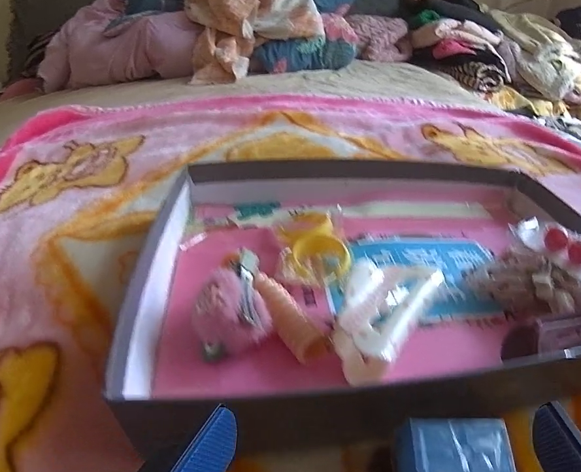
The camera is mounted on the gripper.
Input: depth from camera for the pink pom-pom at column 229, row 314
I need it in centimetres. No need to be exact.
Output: That's 17 centimetres.
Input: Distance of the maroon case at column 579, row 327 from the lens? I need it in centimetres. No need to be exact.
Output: Somewhere near 16 centimetres.
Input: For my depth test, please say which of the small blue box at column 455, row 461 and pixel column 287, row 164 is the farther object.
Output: Pixel column 287, row 164 is further.
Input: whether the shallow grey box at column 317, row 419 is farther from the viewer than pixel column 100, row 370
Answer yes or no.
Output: No.
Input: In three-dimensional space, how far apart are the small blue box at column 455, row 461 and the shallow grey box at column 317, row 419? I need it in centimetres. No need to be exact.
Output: About 5 centimetres, straight-line.
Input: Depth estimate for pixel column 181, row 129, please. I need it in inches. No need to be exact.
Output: About 21 inches.
